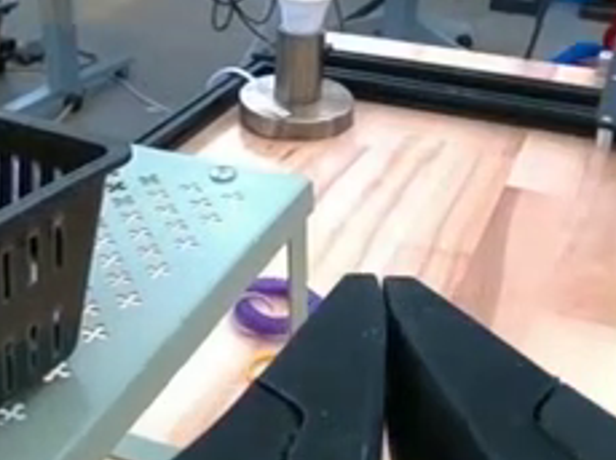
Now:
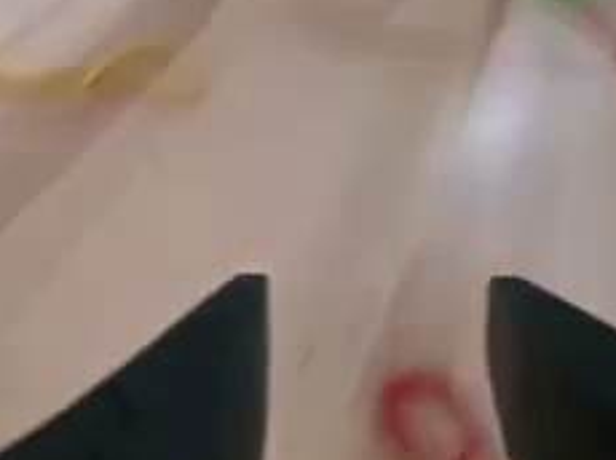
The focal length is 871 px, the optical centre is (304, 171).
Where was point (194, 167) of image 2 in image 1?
hidden
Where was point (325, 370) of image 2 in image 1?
out of view
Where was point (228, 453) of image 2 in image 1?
on the gripper
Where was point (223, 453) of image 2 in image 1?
on the gripper
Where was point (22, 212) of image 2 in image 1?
out of view
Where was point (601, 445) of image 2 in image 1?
on the gripper
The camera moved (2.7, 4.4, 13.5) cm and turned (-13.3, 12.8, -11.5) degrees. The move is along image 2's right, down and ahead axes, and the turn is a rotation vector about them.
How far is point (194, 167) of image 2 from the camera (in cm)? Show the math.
Same point in image 1: hidden, so can't triangulate
Depth ≈ 29.0 cm
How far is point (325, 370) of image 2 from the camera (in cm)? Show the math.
Same point in image 1: out of view, so can't triangulate
Depth ≈ 24.0 cm
